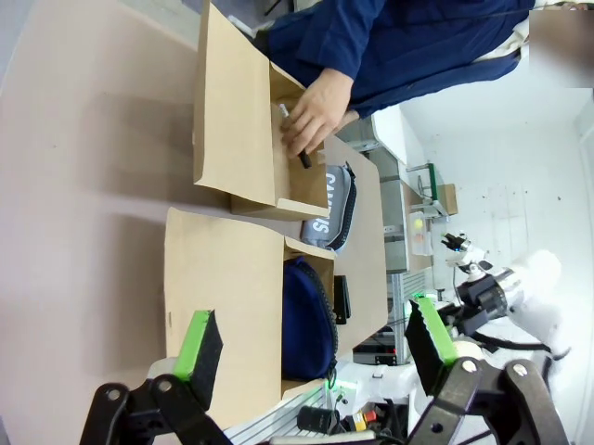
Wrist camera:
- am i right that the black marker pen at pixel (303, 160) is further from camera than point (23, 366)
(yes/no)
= yes
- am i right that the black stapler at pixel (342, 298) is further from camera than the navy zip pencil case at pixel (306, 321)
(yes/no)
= yes
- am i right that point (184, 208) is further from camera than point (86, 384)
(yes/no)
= yes
